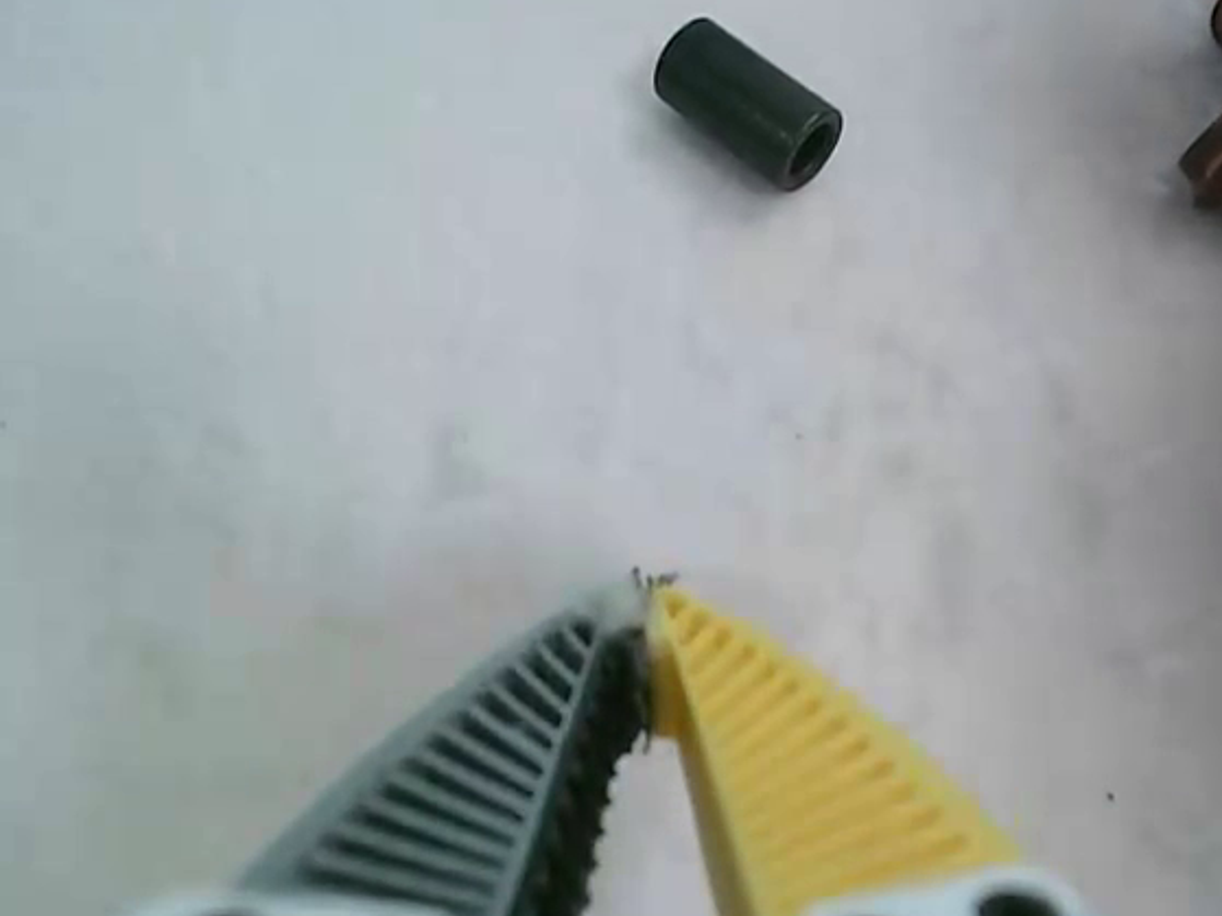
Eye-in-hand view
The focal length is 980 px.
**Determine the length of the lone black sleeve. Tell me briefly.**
around 4.0 cm

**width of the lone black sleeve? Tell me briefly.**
Approximately 1.8 cm.

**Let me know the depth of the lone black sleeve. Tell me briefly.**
19.0 cm, roughly.

